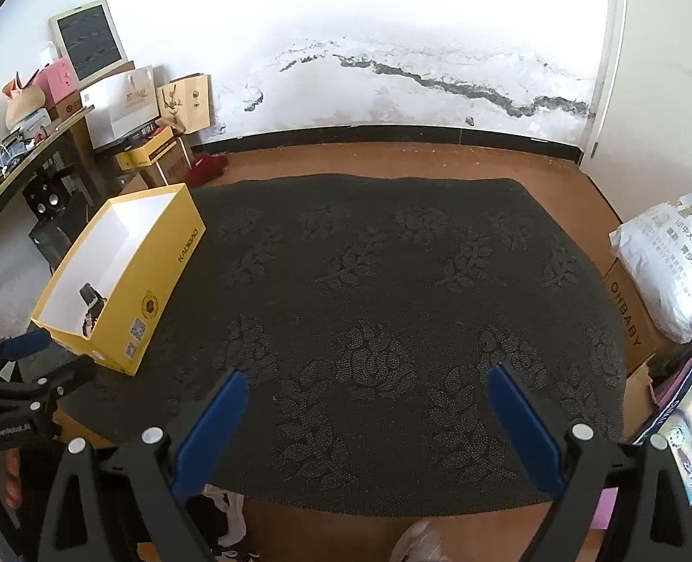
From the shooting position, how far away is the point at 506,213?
1.625ft

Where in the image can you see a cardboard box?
[628,318]

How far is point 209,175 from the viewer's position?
5.044 feet

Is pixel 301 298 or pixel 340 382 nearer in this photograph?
pixel 340 382

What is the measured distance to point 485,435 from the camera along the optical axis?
0.27 meters

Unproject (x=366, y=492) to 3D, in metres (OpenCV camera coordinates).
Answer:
(0.016, 0.208, 0.252)

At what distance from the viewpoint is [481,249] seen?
44.2cm

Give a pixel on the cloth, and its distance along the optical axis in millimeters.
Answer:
[393,307], 392 millimeters

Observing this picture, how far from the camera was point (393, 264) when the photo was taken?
0.44 metres

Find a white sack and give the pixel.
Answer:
(678, 268)

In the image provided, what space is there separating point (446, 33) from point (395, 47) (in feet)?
0.88

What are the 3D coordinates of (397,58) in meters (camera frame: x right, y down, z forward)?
(0.233, -1.120, 1.244)

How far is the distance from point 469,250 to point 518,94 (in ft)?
4.77

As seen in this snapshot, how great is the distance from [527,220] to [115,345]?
2.210ft

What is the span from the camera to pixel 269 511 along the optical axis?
565mm

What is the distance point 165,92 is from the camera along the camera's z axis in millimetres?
1285

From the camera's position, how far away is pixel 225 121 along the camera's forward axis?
5.200 ft

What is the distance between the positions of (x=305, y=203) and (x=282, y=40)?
1295mm

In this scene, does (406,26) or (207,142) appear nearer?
(406,26)

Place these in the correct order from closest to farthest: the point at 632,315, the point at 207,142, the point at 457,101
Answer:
the point at 632,315 < the point at 457,101 < the point at 207,142
